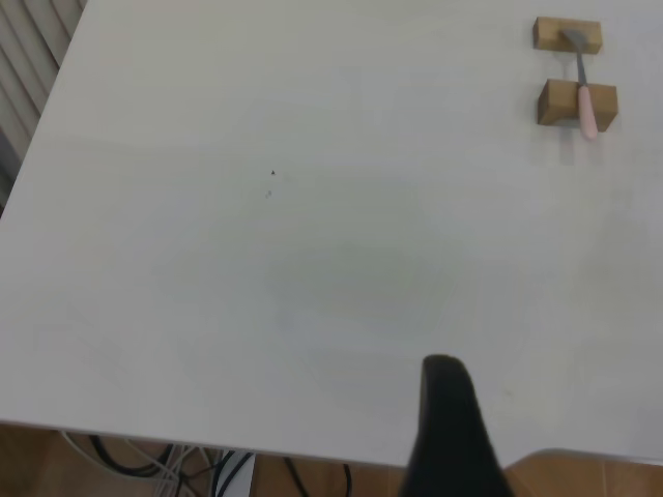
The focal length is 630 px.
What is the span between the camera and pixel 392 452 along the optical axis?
3.55 inches

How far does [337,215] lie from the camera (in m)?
0.533

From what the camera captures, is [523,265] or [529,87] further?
[529,87]

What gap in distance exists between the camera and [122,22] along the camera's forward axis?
62.8 cm

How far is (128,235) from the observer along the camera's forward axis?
0.522m

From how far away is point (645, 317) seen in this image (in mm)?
496

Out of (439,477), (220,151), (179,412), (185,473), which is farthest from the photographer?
(185,473)

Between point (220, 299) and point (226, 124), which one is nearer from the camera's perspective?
point (220, 299)

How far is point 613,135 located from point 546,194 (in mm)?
93

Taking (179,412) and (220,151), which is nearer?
(179,412)

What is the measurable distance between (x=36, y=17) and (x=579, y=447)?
64.8cm

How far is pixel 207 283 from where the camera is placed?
0.504 meters

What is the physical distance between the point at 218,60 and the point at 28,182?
204 mm

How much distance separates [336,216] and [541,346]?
192 mm

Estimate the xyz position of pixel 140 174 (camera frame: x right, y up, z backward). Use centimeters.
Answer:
(-17.0, 7.0, -54.9)

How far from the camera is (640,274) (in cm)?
51.2

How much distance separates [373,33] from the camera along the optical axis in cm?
62.6

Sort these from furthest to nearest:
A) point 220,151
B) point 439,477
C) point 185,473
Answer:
point 185,473 > point 220,151 > point 439,477

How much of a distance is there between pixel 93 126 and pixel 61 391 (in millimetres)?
240

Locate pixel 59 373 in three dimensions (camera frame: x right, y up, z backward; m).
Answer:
(-0.205, -0.086, -0.470)

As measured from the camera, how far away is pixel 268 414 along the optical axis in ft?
1.504

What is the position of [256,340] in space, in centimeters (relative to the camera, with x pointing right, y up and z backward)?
(-6.3, -6.4, -48.3)

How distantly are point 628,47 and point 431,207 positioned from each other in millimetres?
272
